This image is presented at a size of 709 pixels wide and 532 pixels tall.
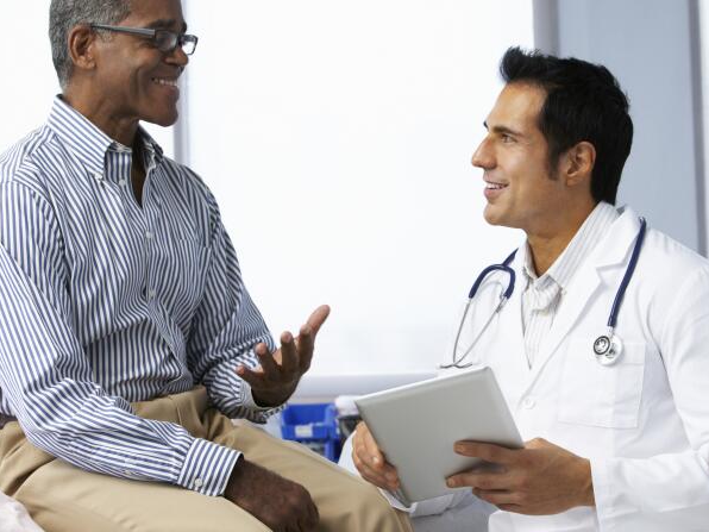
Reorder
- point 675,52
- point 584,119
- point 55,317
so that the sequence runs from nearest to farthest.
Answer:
point 55,317 < point 584,119 < point 675,52

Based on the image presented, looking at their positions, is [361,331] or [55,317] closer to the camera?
[55,317]

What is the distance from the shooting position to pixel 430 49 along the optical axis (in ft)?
13.4

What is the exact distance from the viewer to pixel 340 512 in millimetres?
1926

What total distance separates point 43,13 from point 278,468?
8.93 feet

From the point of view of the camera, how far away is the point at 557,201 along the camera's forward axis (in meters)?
2.08

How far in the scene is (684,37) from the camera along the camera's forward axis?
12.6 ft

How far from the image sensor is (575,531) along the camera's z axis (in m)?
1.80

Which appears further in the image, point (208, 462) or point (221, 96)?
point (221, 96)

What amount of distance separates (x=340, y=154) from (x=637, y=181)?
43.4 inches

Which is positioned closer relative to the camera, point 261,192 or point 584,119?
point 584,119

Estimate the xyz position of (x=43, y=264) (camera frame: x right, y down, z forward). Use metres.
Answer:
(-0.51, 0.00, 1.78)

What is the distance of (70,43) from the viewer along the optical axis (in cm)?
200

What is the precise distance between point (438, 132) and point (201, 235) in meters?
2.05

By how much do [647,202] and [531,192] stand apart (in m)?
1.93

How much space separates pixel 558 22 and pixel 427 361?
1.36 metres

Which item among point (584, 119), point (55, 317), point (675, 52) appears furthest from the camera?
point (675, 52)

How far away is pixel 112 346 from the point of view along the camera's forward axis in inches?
74.3

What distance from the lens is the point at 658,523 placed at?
1753mm

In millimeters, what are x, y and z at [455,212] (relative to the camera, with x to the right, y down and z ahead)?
(380, -202, 4079)

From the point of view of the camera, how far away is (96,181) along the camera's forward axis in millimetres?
1935

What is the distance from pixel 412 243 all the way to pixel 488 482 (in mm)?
2448

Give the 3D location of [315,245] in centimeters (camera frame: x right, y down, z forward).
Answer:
(-15, -8, 412)
